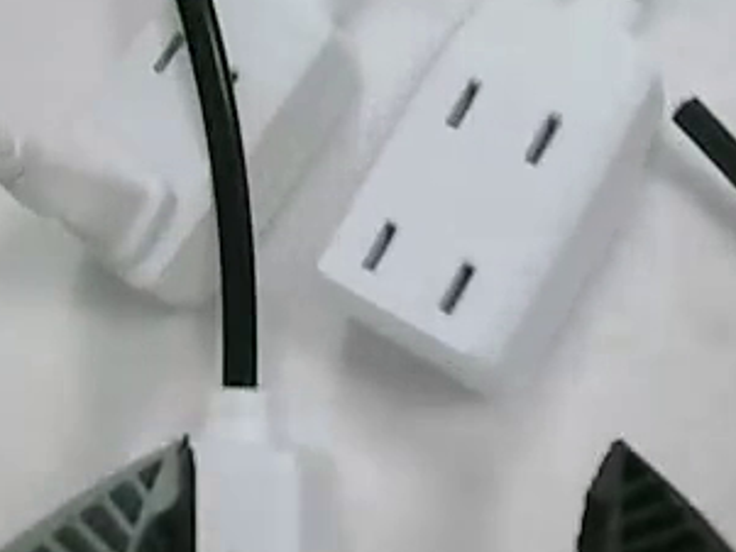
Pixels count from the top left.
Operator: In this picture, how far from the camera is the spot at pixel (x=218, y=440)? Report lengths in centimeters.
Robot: 15.9
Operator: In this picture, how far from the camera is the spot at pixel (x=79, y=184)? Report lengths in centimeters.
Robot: 15.9
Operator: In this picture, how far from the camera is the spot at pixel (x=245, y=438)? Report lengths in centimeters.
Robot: 15.9
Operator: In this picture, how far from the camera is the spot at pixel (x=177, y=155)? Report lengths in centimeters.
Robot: 17.2
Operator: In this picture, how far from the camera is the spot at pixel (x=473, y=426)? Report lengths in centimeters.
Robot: 17.0
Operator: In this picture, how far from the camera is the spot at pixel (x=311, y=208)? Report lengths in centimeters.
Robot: 18.3
